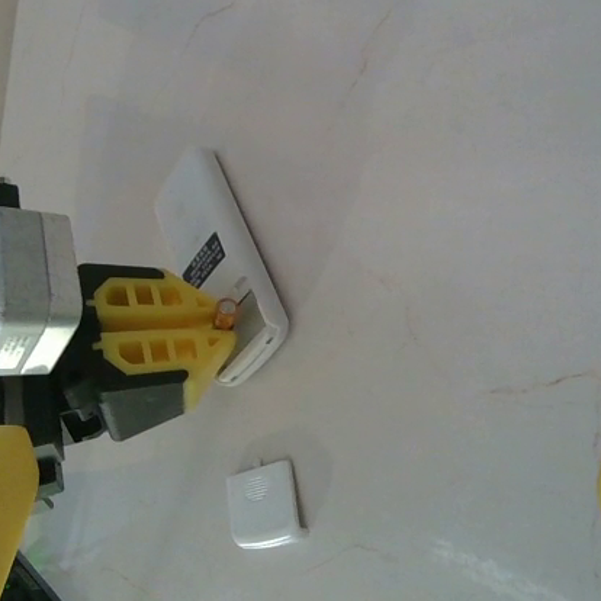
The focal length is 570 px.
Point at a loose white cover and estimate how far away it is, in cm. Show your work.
Pixel: (263, 504)
Opposite edges: (255, 467), (271, 545)
Apparent span = √((271 − 255)² + (545 − 467)²) = 80 px
Real span ≈ 3.5 cm
Depth = focal length × real span ÷ apparent span = 570 × 3.5 ÷ 80 = 24.9 cm
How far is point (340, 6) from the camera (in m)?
0.272
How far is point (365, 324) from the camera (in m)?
0.240
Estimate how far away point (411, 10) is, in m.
0.241
